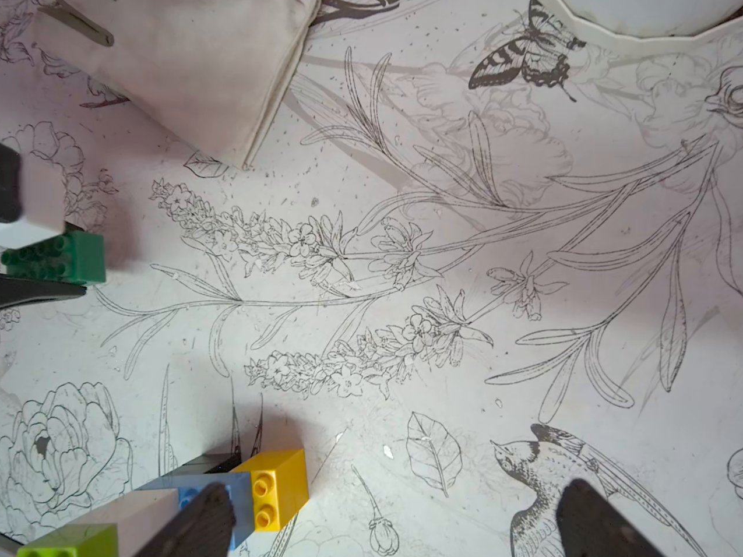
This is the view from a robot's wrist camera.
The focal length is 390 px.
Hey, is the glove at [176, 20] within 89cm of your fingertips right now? Yes
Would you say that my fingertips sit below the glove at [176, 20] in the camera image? Yes
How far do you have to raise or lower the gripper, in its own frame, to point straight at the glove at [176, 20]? 12.0cm up
